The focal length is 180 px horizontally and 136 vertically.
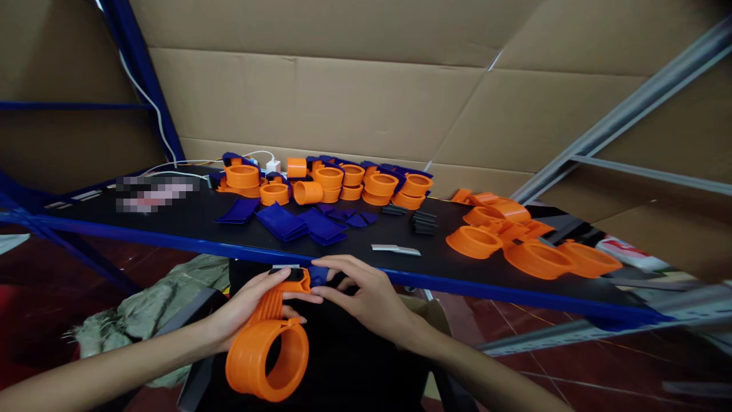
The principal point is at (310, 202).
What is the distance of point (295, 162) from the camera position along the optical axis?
0.46 m

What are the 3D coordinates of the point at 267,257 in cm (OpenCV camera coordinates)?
(-7.3, 12.5, 31.2)

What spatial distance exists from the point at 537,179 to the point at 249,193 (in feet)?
2.71

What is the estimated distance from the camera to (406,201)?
51.5cm

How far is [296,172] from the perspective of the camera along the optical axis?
455 millimetres

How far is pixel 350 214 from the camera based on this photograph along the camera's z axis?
0.43 m

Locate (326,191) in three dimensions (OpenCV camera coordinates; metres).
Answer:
(0.042, -0.034, 0.465)

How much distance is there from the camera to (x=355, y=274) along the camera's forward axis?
0.23 metres

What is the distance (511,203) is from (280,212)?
1.949 ft

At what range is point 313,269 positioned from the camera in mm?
281

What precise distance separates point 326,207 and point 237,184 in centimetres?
22.5

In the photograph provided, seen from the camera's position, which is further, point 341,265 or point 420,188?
point 420,188

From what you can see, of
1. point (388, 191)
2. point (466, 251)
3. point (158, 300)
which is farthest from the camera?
point (158, 300)

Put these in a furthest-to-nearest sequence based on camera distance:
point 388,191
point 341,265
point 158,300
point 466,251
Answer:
point 158,300
point 388,191
point 466,251
point 341,265

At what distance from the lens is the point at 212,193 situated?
19.88 inches

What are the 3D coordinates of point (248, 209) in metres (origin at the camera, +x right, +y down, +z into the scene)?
(-0.138, 0.023, 0.407)

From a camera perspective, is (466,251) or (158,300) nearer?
(466,251)

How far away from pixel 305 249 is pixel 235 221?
0.16 meters

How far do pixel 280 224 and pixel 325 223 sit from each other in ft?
0.31

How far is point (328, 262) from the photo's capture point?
0.26 m

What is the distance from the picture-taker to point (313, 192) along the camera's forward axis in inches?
16.71

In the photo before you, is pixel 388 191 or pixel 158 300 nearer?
pixel 388 191

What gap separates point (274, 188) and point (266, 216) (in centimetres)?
12.4
